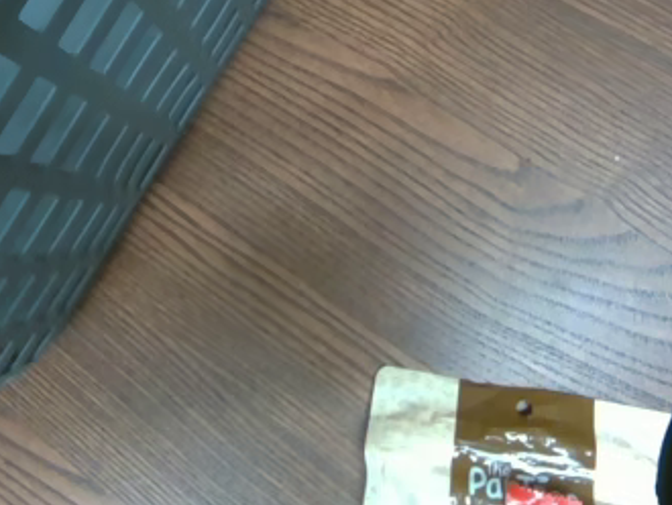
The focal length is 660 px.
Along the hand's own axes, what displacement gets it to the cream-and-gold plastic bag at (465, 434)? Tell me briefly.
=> It's 8.3 centimeters right, 17.9 centimeters down and 18.2 centimeters forward.
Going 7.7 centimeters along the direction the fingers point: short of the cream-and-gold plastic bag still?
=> yes
